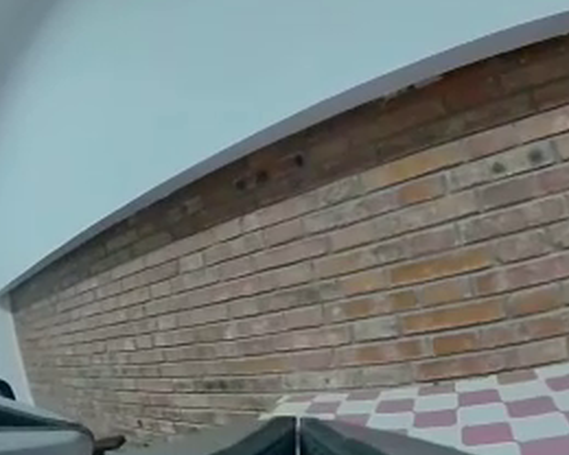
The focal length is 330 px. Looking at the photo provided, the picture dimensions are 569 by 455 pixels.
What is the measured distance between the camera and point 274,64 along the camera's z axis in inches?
29.37

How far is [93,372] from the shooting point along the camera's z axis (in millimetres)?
1425

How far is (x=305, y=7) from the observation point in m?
0.706

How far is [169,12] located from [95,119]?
478mm

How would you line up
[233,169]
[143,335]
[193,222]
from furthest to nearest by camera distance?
[143,335] > [193,222] > [233,169]

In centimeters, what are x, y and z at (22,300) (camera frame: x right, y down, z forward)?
(-179.6, 46.9, 190.4)

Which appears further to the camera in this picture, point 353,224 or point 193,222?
point 193,222

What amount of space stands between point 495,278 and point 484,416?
28.8cm

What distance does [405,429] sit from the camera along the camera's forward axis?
528 mm

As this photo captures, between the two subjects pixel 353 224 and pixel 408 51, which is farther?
pixel 353 224

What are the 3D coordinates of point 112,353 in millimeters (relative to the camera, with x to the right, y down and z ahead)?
(-769, 548, 1319)

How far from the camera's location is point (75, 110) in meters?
1.214

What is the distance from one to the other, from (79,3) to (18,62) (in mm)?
812

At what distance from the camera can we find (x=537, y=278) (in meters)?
0.582

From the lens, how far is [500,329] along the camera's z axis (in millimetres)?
616

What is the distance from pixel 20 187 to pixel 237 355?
1.538m

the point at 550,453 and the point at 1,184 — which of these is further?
the point at 1,184

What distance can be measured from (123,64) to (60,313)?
52.75 inches

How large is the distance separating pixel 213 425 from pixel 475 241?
1.003 meters

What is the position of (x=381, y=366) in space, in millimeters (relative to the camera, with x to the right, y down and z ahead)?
(237, 337, 743)

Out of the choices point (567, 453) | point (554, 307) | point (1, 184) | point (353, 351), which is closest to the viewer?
point (567, 453)

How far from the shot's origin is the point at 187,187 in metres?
1.070

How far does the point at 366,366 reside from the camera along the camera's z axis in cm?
76.3
